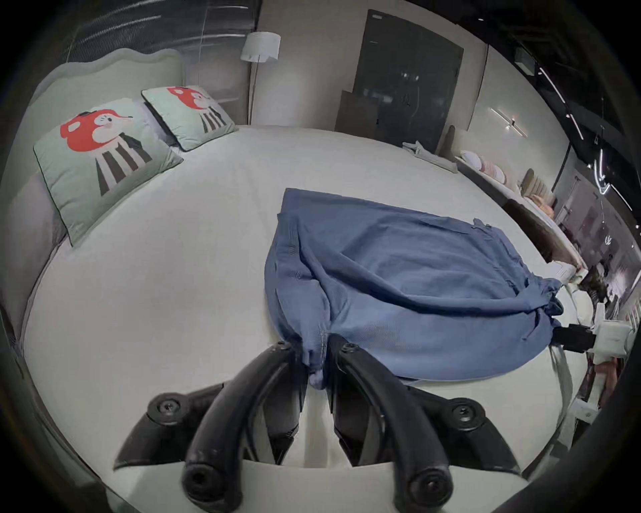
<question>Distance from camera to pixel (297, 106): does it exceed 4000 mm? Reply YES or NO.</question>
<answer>NO</answer>
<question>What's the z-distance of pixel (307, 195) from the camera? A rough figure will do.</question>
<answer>34 cm</answer>
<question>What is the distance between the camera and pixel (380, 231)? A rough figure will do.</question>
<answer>29 cm</answer>
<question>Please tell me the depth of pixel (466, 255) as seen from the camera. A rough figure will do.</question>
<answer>28 cm</answer>
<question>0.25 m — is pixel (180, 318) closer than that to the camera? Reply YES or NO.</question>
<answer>YES</answer>
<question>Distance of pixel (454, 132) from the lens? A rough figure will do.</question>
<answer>191 cm</answer>
